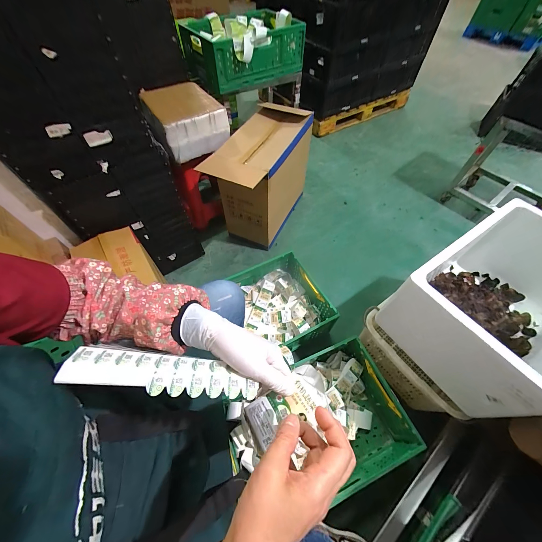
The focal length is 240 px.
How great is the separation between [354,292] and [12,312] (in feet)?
4.106

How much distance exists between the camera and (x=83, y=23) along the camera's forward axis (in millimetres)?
536

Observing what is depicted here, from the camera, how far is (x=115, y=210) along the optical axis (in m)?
0.933

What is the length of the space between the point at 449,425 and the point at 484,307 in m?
0.434

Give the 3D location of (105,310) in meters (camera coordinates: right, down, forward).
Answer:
(-0.220, 0.053, 0.314)

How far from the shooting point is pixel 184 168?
120.0cm

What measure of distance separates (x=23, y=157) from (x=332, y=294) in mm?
1288

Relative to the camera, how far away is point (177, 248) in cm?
124.2

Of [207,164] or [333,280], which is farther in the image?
[333,280]

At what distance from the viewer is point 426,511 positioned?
2.262ft

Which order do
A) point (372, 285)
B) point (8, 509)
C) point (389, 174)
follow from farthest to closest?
point (389, 174), point (372, 285), point (8, 509)

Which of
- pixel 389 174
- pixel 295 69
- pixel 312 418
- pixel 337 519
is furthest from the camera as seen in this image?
pixel 389 174

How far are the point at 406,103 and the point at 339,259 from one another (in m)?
1.855

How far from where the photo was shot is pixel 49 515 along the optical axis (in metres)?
0.187

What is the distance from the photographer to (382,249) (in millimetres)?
1407

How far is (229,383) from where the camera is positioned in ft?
0.878

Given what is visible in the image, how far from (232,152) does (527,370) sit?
4.023 ft

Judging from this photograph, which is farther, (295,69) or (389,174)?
(389,174)

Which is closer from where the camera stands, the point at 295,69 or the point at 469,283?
the point at 469,283

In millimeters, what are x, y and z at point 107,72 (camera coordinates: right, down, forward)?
(-473, -574, 680)

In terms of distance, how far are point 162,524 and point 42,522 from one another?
8.69 inches

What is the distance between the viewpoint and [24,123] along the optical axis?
0.641 m

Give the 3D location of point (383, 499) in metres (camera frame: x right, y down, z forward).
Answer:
(0.383, 0.776, 0.800)
